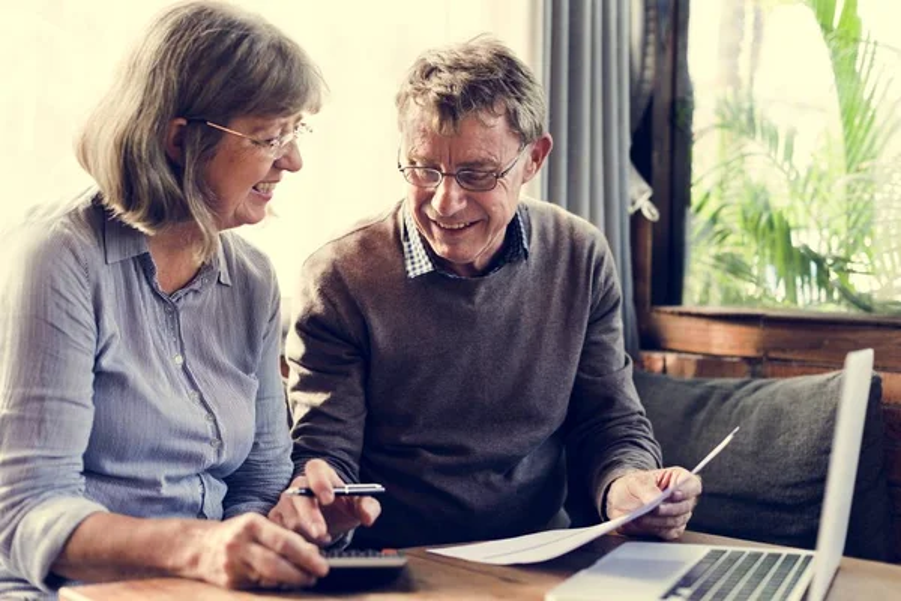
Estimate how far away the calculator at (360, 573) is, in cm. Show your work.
Edges: (314, 588), (406, 558)
Actual size ~ 10.3 cm
Size in pixels = sqrt((406 - 314)**2 + (588 - 558)**2) = 97 px
Focal length ~ 1120 px
Distance = focal length * actual size / size in pixels = 1120 * 10.3 / 97 = 118.9 cm
